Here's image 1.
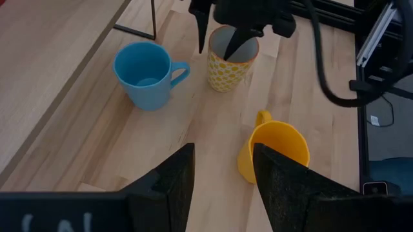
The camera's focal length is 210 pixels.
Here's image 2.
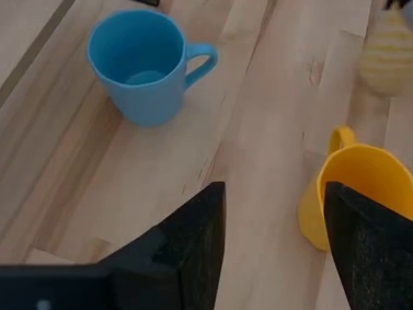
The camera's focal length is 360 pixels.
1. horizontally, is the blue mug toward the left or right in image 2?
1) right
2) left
2)
